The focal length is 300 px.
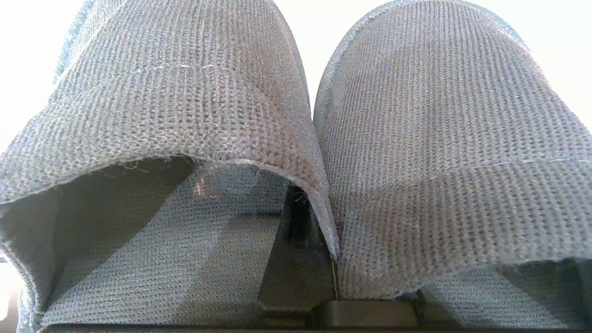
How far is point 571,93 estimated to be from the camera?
48.1 centimetres

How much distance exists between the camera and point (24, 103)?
492mm

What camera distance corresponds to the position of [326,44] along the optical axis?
18.38 inches
